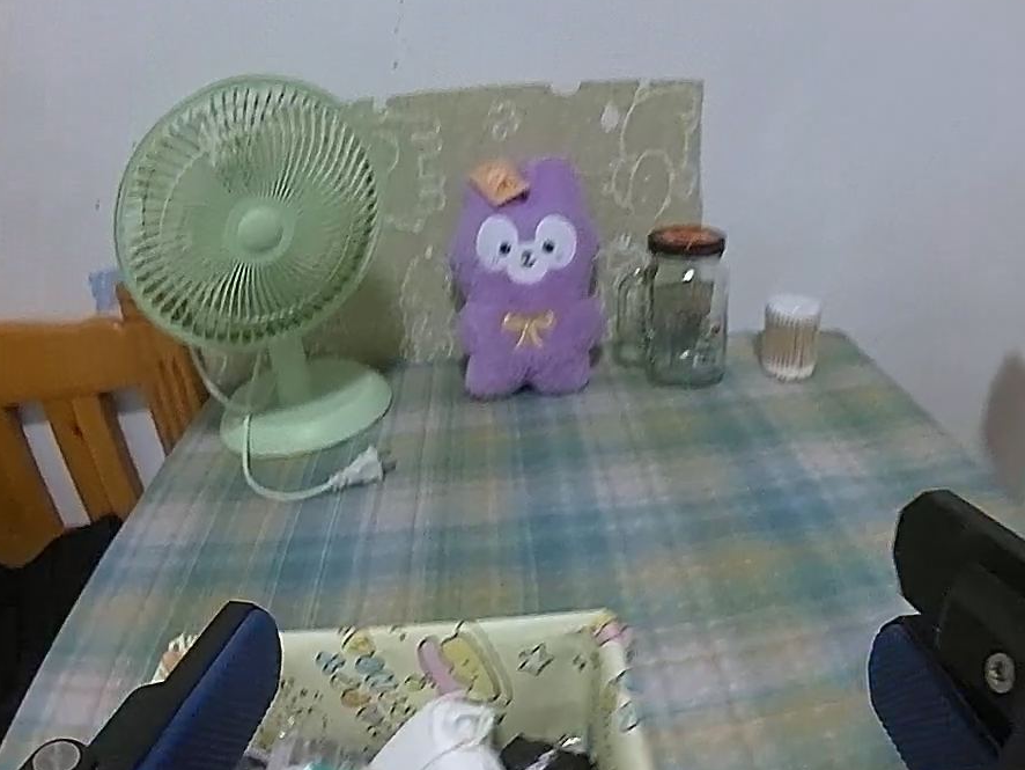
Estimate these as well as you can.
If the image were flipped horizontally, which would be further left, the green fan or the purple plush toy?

the purple plush toy

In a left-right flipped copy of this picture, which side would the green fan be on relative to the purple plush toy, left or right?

right

